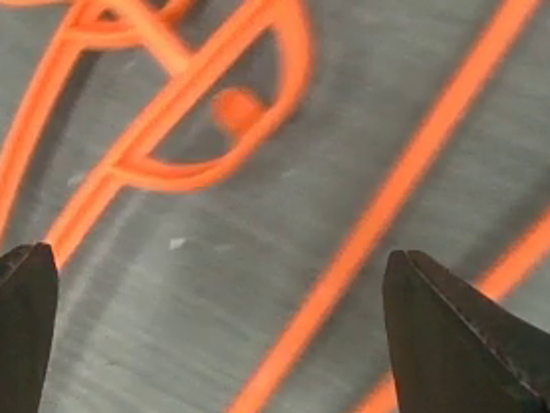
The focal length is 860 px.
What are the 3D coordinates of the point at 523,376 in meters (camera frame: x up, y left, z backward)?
(-0.018, -0.026, -0.091)

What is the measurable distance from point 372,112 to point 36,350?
119 mm

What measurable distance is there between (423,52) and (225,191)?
0.064 meters

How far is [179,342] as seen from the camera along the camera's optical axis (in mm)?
237

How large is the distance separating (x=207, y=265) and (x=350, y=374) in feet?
0.157

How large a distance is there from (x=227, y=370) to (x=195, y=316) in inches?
0.66

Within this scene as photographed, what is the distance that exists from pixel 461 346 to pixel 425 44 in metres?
0.133

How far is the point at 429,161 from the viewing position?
8.82 inches

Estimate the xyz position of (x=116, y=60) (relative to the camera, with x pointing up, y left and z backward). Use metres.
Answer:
(0.041, 0.045, -0.237)

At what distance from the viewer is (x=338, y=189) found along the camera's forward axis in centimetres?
22.8

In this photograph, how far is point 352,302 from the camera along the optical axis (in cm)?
22.9

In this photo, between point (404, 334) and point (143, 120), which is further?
point (143, 120)

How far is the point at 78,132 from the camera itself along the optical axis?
23.9 centimetres

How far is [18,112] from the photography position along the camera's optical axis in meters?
0.242

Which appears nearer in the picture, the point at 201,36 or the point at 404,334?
the point at 404,334

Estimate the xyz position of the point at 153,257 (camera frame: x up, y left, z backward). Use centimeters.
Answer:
(-1.4, 3.4, -23.7)

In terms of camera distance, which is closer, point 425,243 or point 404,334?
point 404,334

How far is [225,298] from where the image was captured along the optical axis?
23.5 centimetres

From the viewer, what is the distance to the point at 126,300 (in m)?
0.239

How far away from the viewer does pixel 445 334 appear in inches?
4.41
